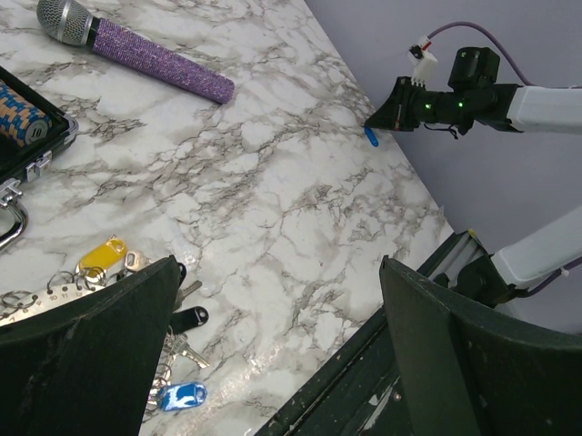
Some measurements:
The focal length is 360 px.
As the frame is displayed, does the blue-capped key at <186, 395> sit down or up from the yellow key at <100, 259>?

Down.

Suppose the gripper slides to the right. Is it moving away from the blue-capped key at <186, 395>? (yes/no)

Yes.

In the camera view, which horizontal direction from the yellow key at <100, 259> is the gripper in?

Right.

